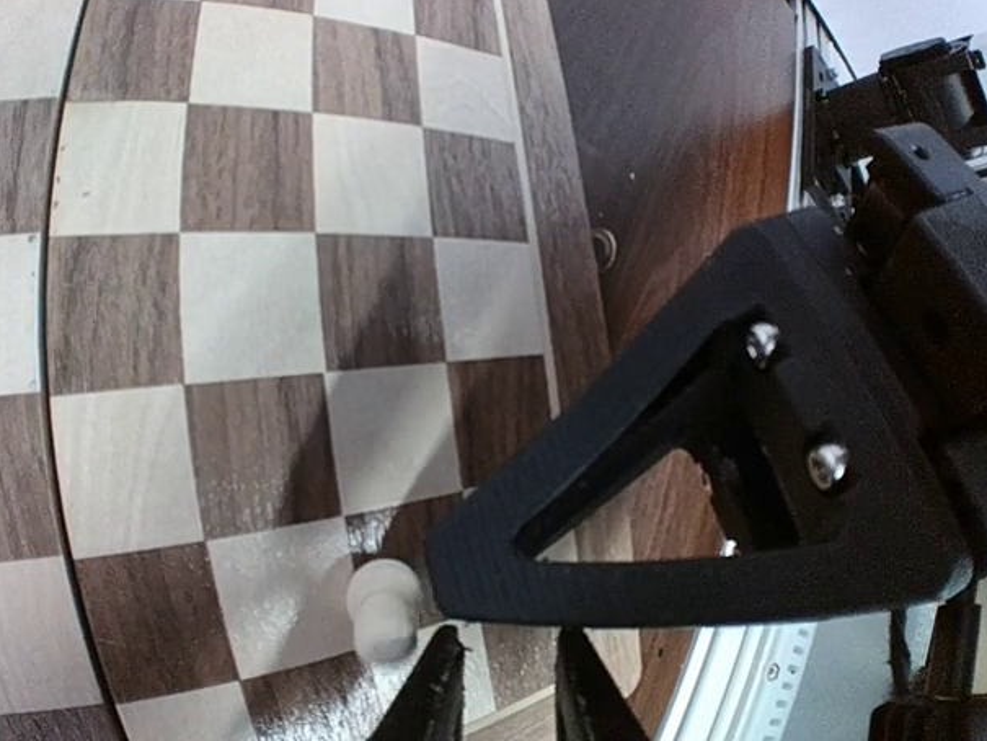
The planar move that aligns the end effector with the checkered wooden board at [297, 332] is 0.04m left and 0.05m up.
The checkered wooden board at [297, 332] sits 0.11m from the camera.
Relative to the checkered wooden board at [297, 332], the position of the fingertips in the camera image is lower.
